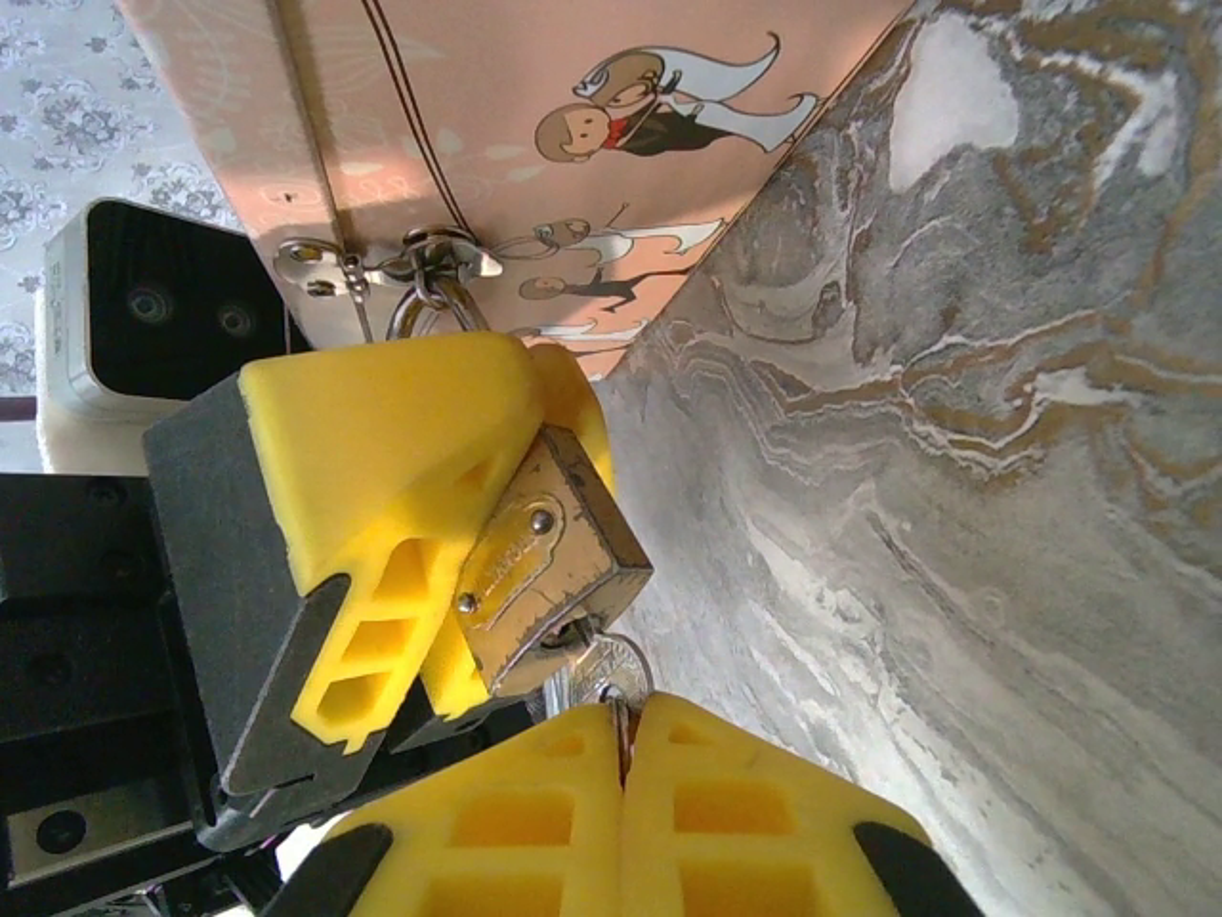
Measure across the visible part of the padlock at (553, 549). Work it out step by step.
True size ≈ 2.9 cm
Edge pixels: (466, 640), (610, 491)
Apparent size = √((610 - 466)² + (640 - 491)²) = 207 px
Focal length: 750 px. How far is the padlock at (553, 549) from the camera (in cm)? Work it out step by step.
Depth = focal length × true size / apparent size = 750 × 2.9 / 207 = 10.5 cm
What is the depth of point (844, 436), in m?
0.112
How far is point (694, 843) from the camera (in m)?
0.061
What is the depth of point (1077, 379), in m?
0.071
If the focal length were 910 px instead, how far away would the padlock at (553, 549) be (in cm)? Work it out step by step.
Depth = focal length × true size / apparent size = 910 × 2.9 / 207 = 12.7 cm
